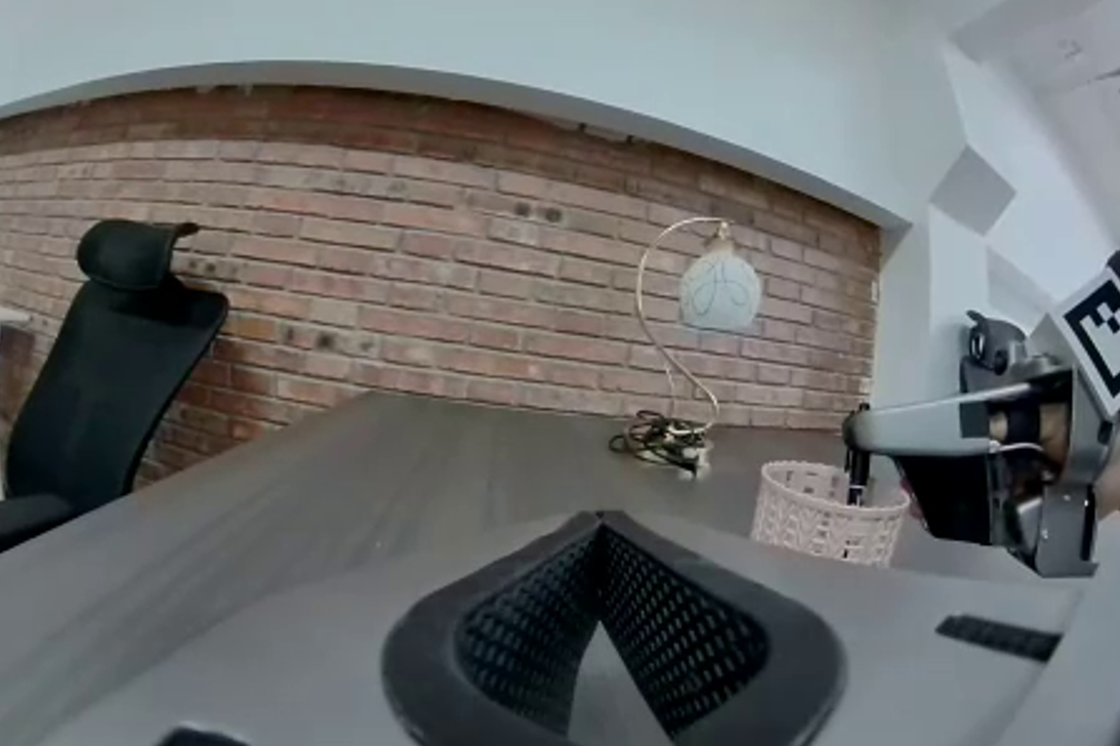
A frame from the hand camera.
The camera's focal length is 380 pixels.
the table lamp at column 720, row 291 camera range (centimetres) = 56.1
